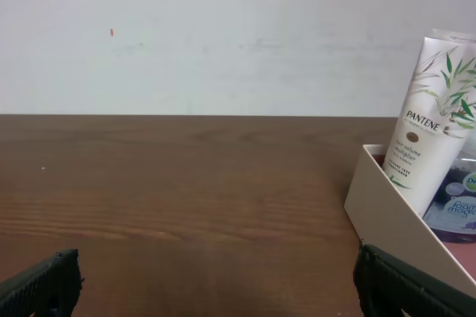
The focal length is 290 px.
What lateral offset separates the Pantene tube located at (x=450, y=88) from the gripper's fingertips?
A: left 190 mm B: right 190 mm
B
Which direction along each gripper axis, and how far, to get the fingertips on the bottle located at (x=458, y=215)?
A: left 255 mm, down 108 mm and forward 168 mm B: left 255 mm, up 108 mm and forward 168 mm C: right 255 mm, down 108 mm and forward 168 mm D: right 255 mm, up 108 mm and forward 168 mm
C
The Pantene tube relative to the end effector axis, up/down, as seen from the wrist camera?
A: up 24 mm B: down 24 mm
A
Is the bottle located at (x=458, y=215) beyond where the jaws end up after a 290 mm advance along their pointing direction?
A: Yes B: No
B
